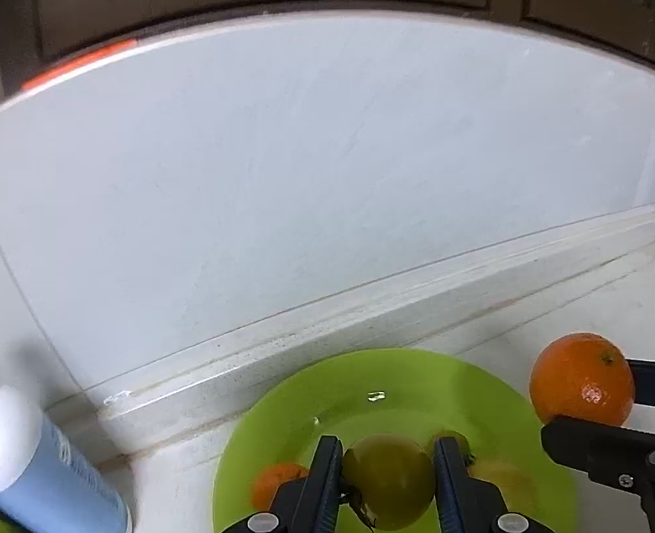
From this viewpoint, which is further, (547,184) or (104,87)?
(547,184)

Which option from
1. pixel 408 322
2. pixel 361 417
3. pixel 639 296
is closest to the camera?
pixel 361 417

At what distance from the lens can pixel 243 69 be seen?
189 millimetres

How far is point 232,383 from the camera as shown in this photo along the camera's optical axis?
27.0 cm

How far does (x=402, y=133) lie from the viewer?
24.6 centimetres

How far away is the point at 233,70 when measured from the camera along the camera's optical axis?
0.613 feet

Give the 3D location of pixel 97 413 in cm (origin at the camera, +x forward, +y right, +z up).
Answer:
(23.8, -16.6, -9.2)

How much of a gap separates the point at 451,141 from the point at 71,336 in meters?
0.278

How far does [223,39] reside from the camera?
17.6cm

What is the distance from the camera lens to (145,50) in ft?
0.534

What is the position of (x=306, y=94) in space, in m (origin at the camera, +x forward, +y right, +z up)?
(0.209, -0.014, 0.096)

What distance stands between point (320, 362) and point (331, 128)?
0.163 m

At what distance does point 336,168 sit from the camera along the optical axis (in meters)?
0.241

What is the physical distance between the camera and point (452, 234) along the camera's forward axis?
12.15 inches

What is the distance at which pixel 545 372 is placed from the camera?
12.4 centimetres

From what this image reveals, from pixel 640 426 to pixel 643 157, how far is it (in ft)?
1.093

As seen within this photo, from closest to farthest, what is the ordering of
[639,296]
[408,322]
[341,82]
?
[341,82] < [408,322] < [639,296]

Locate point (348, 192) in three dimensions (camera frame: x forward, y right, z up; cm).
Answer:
(25.2, 1.2, 4.7)

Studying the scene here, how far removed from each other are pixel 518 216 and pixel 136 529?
1.289ft

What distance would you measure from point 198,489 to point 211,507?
0.018 metres

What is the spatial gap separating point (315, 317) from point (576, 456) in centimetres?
20.8

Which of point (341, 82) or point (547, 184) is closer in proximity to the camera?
point (341, 82)

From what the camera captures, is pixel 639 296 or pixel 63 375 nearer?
pixel 63 375
